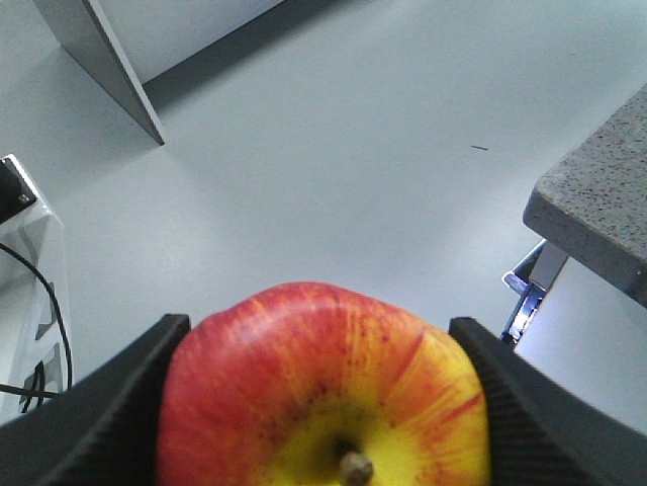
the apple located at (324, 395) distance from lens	0.09 metres
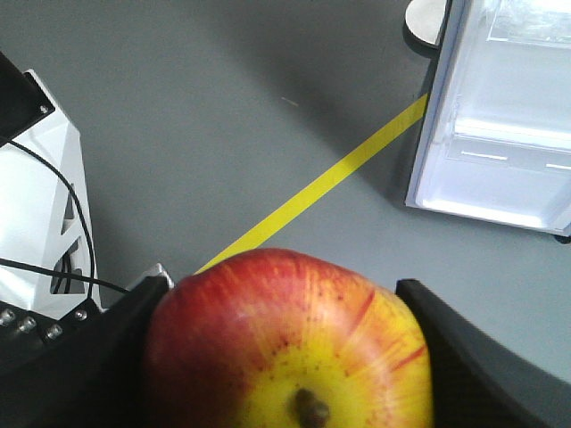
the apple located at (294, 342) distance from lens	0.09 metres
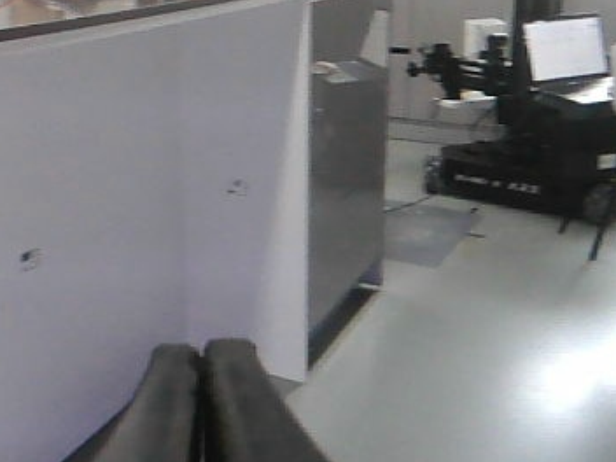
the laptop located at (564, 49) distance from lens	3.35 metres
